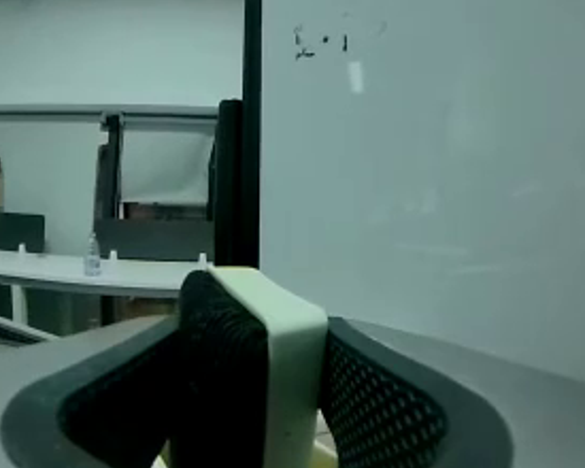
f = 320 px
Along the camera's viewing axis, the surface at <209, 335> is 4 inches out.
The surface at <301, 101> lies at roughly 7 inches from the camera.
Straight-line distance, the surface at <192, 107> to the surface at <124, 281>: 49 inches.
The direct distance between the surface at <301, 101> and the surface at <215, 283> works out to 5 inches.
